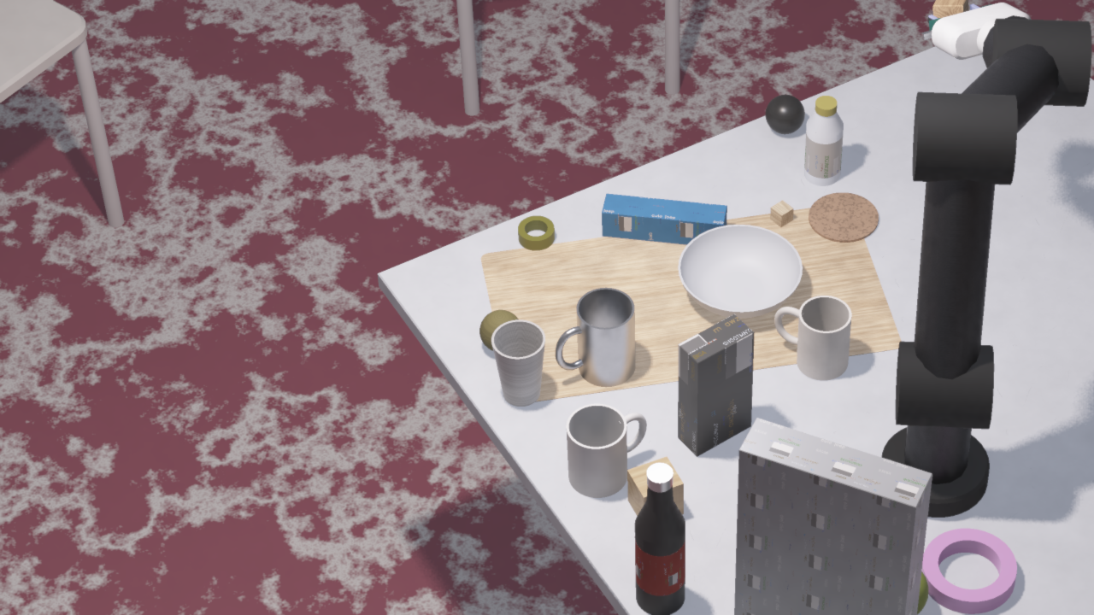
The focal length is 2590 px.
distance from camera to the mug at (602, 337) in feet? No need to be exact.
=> 11
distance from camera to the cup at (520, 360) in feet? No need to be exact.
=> 11
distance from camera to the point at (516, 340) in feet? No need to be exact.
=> 11
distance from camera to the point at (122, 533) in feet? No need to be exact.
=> 14
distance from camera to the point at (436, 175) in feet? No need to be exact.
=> 16
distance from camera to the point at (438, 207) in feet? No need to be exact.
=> 15
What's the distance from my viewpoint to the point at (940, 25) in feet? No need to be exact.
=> 11
